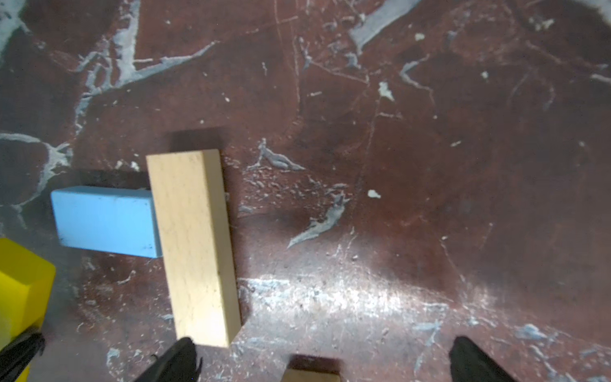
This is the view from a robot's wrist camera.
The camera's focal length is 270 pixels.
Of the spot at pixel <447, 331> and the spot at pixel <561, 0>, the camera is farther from the spot at pixel <447, 331>.
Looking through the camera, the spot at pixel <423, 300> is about 12.1cm away.
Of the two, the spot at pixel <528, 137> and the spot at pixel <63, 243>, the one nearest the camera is the spot at pixel <528, 137>.
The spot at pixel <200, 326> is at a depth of 13.9cm.
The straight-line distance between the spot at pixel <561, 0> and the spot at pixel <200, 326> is 19.4cm.
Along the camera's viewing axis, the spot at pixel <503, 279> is 11.1cm out.
